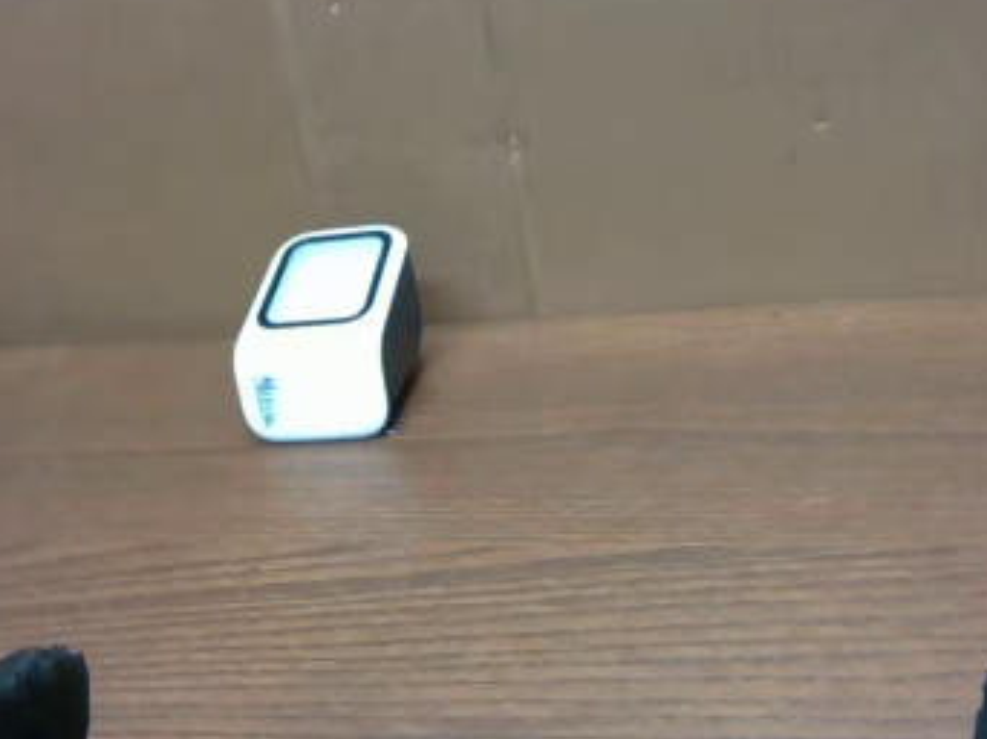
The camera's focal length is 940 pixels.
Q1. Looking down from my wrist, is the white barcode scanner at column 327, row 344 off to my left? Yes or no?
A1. Yes.

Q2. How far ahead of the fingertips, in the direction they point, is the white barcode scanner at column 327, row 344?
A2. Estimated 0.399 meters.

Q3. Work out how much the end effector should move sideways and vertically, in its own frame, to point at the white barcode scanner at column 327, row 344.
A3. Move 0.116 meters left and 0.137 meters down.

